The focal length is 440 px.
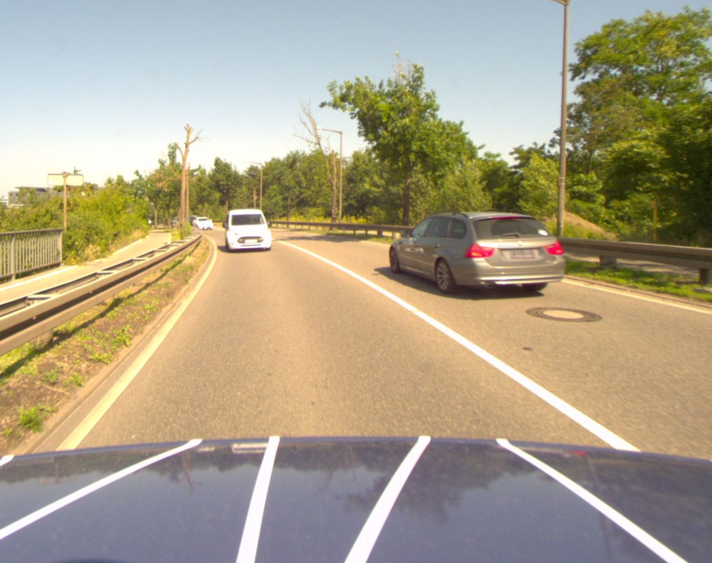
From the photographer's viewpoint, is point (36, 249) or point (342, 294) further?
point (36, 249)

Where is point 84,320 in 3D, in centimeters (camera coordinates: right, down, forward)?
(-308, 47, 467)

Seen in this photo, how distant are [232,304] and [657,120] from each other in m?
28.6

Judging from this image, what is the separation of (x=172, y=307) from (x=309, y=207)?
61.6 meters

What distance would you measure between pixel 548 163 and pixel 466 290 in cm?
2395

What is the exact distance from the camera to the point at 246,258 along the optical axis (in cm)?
1625

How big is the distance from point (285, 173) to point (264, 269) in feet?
101

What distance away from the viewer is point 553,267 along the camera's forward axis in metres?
6.12

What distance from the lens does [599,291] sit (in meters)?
6.24

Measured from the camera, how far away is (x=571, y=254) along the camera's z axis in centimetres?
620

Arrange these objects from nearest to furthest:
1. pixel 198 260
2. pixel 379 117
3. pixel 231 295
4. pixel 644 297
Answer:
pixel 644 297, pixel 231 295, pixel 198 260, pixel 379 117

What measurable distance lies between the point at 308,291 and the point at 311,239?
1721 cm

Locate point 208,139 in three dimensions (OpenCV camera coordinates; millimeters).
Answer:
(-6505, -6113, 18056)

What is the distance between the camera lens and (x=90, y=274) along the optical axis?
10.3 m

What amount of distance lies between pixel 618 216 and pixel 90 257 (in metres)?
27.8

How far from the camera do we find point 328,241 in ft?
79.2

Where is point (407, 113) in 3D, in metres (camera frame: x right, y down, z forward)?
(2.45, -8.42, 22.17)

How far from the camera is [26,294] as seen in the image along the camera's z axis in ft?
24.6

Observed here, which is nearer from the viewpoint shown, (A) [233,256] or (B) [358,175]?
(A) [233,256]

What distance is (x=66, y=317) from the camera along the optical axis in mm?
4408

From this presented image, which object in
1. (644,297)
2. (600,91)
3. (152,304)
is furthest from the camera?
(600,91)

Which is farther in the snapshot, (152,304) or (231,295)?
(231,295)

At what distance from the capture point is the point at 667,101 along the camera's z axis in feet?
97.7
